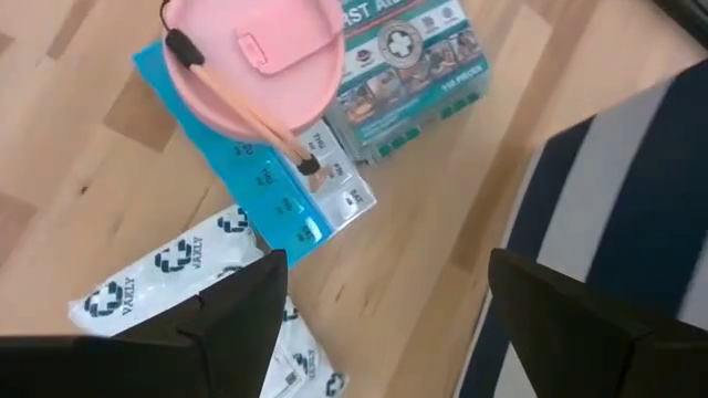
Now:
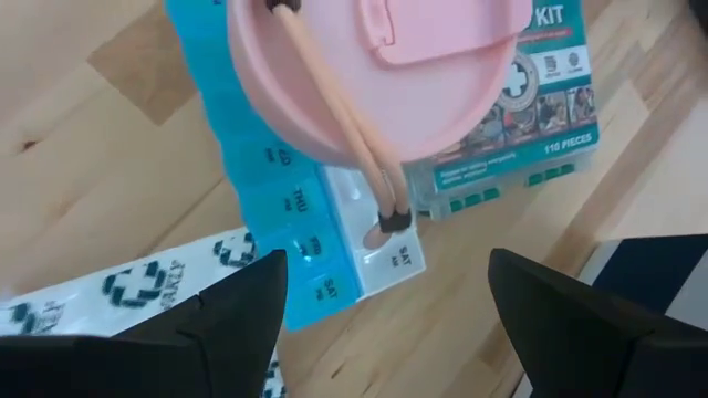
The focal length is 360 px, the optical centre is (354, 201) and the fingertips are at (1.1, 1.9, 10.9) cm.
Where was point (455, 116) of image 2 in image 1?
[320, 92]
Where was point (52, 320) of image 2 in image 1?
[131, 288]
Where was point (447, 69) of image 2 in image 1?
[307, 64]
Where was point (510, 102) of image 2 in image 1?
[402, 61]
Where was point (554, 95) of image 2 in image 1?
[438, 45]
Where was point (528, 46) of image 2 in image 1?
[404, 15]
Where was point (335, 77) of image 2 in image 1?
[238, 92]
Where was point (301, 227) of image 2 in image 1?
[273, 194]
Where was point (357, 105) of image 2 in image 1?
[257, 104]
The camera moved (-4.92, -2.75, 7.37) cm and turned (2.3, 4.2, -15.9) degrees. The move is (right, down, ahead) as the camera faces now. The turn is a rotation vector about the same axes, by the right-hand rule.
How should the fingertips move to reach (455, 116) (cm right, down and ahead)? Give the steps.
Same point in image 1: (320, 92)
Lens distortion: small
Without the rotation = (320, 92) rotated by (-2.3, -4.2, 15.9) degrees = (323, 98)
Parallax in x = 323 - 455 = -132 px
Pixels from centre = 323 - 354 = -31 px
Depth = (focal length * move right - pixels from centre * move ahead) / parallax = (360 * (-4.92) - (-31) * 7.37) / (-132) = (-1771.2 - (-228.47)) / (-132) = -1542.73 / (-132) = 11.7 cm
Right of the camera = (x - centre x) * depth / focal length = (455 - 354) * 11.7 / 360 = 3.3 cm
Down from the camera = (y - centre y) * depth / focal length = (116 - 201) * 11.7 / 360 = -2.8 cm
Offset = (right, down, depth) - fingertips = (3.3, -2.8, 11.7) - (1.1, 1.9, 10.9) = (2.2, -4.7, 0.8) cm
Would the fingertips close on that exact spot? no
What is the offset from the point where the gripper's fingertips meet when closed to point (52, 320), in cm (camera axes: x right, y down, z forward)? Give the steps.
Same point in image 1: (131, 288)
Lens distortion: small
Without the rotation = (131, 288) rotated by (-2.3, -4.2, 15.9) degrees = (72, 236)
Parallax in y = 236 - 320 = -84 px
Pixels from centre = 236 - 201 = 35 px
Depth = (focal length * move down - pixels from centre * move ahead) / parallax = (360 * (-2.75) - 35 * 7.37) / (-84) = (-990 - 257.95) / (-84) = -1247.95 / (-84) = 14.9 cm
Right of the camera ≈ -12.7 cm
Down from the camera ≈ 5.0 cm
Offset = (right, down, depth) - fingertips = (-12.7, 5.0, 14.9) - (1.1, 1.9, 10.9) = (-13.8, 3.1, 4.0) cm
Would the fingertips close on that exact spot? no
